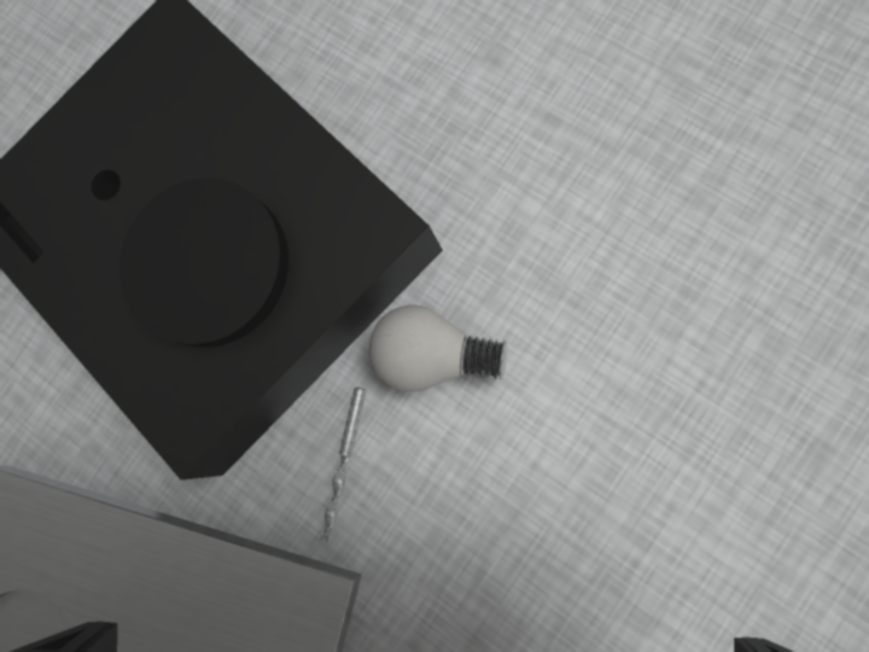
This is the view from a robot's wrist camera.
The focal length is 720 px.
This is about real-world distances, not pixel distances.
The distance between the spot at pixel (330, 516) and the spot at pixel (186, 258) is 9.9 centimeters.
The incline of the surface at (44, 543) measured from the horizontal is 0°.
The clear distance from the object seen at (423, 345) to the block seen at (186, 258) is 0.6 centimeters.
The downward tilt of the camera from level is 77°.
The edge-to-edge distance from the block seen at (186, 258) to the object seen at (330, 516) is 1.3 centimeters.
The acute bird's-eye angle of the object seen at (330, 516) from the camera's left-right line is 77°.
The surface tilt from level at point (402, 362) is 27°.
